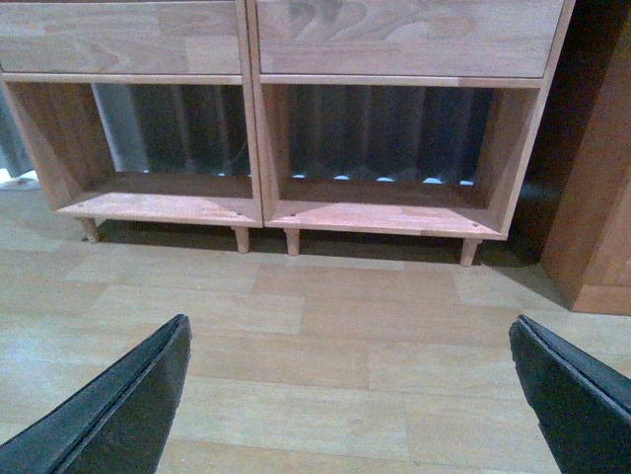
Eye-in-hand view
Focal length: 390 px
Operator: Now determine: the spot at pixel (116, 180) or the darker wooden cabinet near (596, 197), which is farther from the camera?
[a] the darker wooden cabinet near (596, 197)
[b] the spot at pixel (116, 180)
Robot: [b] the spot at pixel (116, 180)
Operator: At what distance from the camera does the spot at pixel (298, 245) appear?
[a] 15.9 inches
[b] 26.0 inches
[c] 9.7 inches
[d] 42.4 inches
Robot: [d] 42.4 inches
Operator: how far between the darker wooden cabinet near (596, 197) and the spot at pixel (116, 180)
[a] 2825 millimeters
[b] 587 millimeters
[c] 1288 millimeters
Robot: [c] 1288 millimeters
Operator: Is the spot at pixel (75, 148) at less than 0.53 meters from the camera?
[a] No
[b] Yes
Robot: [a] No
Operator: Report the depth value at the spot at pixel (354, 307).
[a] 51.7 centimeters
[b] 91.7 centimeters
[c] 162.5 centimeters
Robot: [b] 91.7 centimeters
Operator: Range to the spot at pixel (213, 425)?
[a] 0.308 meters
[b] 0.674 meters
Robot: [b] 0.674 meters
